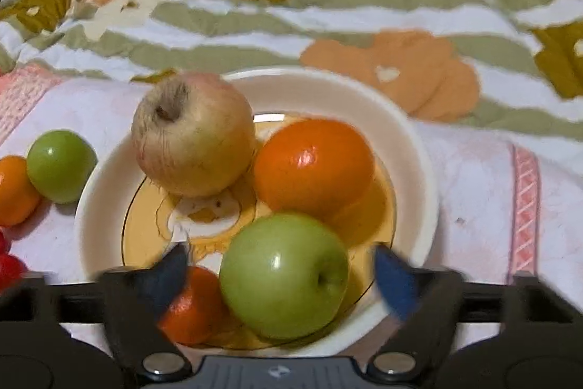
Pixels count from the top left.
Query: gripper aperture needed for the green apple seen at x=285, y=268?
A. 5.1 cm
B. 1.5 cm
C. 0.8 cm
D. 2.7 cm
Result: A
